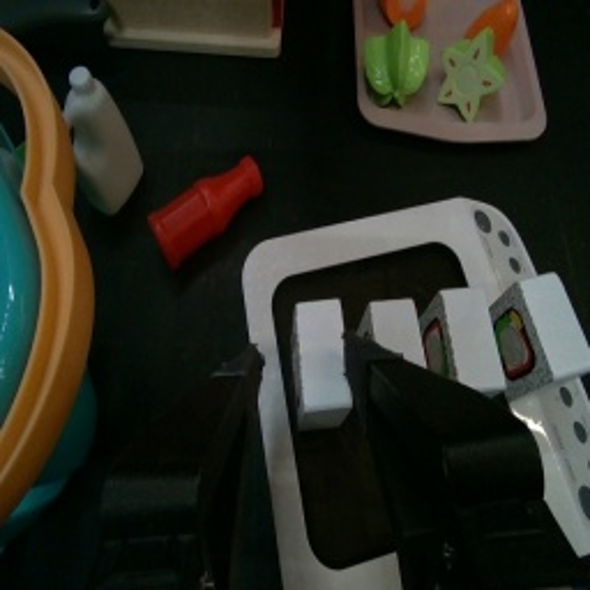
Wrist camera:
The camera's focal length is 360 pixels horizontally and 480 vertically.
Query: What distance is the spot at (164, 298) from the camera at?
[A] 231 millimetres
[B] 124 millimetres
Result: A
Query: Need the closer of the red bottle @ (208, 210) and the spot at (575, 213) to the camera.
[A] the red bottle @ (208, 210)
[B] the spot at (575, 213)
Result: A
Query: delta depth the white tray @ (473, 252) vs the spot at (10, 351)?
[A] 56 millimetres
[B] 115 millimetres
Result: B
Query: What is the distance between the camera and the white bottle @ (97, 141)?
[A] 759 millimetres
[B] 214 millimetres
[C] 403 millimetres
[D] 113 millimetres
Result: B
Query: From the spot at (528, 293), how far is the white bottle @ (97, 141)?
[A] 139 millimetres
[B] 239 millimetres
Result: B
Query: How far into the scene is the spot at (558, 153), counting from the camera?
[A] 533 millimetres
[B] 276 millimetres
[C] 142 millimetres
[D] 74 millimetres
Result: B
